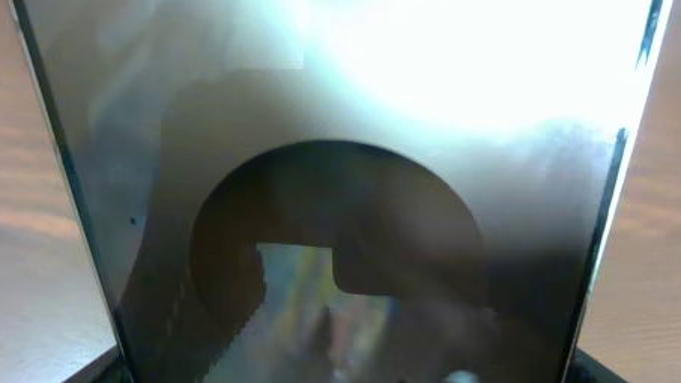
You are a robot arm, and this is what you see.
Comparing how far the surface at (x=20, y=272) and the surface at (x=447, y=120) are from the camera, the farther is the surface at (x=20, y=272).
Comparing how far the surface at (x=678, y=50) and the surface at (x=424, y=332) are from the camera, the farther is the surface at (x=678, y=50).
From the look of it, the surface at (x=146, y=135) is 7 cm from the camera.
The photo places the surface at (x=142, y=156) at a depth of 7 cm.
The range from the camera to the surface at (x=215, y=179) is 8 cm.
